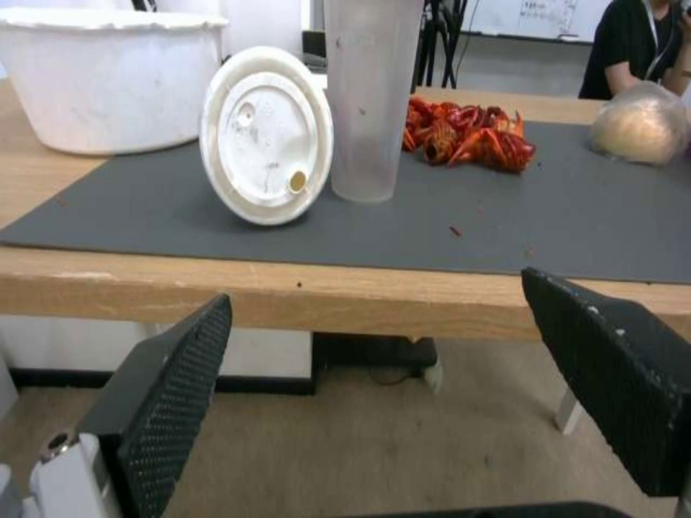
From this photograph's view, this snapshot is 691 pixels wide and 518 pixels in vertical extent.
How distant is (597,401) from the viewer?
0.083m

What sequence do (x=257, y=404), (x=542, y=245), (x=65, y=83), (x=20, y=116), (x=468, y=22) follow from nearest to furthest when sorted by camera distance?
(x=542, y=245) → (x=65, y=83) → (x=20, y=116) → (x=257, y=404) → (x=468, y=22)

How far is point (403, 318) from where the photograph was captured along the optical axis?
20.6 centimetres

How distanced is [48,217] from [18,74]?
14.4 centimetres

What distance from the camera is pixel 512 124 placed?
403 mm

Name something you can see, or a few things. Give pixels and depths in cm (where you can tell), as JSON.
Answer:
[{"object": "lid", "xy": [265, 135], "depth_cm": 22.7}, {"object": "clear cup", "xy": [371, 101]}]

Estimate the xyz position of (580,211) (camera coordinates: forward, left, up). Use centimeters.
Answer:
(30.5, -20.7, 3.3)

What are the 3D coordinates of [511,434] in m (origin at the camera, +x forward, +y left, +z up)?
(1.087, -0.522, -0.402)

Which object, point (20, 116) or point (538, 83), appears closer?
point (20, 116)

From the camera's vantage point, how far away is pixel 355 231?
0.841 ft

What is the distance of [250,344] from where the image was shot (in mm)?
1107

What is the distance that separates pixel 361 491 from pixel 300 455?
18.7cm

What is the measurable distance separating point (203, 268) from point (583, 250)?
0.265m

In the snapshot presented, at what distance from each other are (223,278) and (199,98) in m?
0.229

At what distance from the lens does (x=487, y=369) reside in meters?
1.278

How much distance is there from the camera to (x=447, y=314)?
0.674ft

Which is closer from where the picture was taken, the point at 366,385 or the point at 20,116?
the point at 20,116

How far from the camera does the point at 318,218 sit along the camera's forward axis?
0.268 meters
